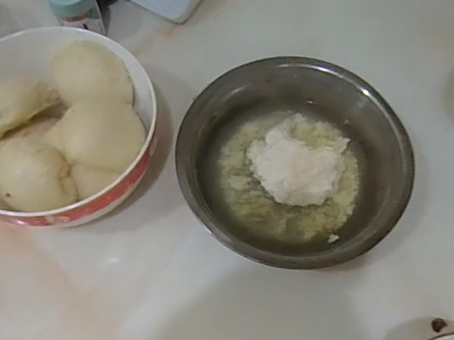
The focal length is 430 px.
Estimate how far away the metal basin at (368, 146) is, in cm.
45.1
